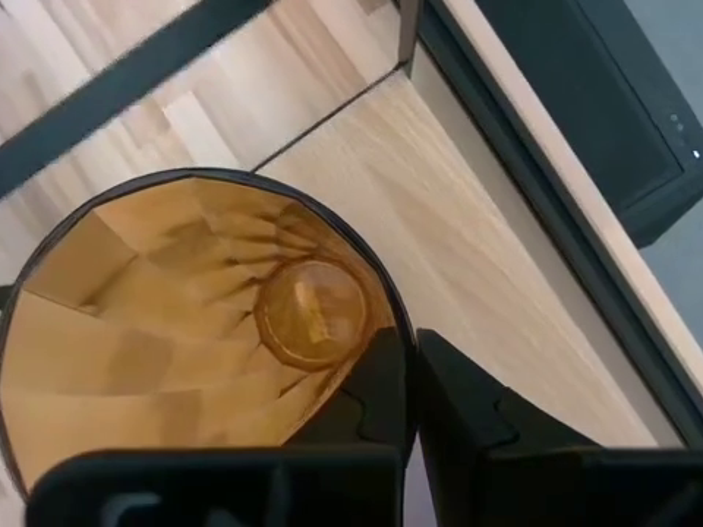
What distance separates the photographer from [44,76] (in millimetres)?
317

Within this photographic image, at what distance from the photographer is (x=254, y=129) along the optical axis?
0.306m

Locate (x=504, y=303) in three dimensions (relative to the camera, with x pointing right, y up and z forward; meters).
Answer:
(0.083, -0.022, 0.251)

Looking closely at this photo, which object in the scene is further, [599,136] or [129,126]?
[599,136]

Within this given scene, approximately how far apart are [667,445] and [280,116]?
1.032 ft

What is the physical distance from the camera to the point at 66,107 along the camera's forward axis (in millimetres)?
124

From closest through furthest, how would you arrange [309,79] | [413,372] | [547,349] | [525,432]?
[525,432], [413,372], [547,349], [309,79]

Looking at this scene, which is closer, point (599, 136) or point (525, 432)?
point (525, 432)

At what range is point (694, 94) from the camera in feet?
3.639

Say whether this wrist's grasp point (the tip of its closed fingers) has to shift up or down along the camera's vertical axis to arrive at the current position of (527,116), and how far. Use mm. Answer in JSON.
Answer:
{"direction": "up", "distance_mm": 104}

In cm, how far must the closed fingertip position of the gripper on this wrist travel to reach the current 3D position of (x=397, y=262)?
15.0

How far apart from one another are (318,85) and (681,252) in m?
1.182

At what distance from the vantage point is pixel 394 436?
60 millimetres

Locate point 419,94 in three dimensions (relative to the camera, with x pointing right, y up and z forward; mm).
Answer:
(37, 91, 254)

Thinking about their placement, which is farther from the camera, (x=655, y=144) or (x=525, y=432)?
(x=655, y=144)

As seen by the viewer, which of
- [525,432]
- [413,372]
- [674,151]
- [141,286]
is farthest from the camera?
[674,151]

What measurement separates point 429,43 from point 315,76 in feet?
0.250

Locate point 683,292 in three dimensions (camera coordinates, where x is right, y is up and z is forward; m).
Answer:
(0.826, -0.071, 1.133)

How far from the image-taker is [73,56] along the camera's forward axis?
0.316 metres

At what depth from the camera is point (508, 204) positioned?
256 millimetres

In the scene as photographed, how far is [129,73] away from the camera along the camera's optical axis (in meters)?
0.123

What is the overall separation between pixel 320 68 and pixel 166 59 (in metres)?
0.196

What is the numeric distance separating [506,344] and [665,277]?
1.125 m

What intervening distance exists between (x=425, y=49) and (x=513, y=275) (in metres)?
0.137

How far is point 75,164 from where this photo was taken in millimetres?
315

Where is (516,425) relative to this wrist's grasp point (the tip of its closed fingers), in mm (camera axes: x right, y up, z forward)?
(7, -3, -46)

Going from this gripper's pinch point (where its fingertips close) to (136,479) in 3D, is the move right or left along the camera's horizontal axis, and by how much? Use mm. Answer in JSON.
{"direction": "left", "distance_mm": 31}
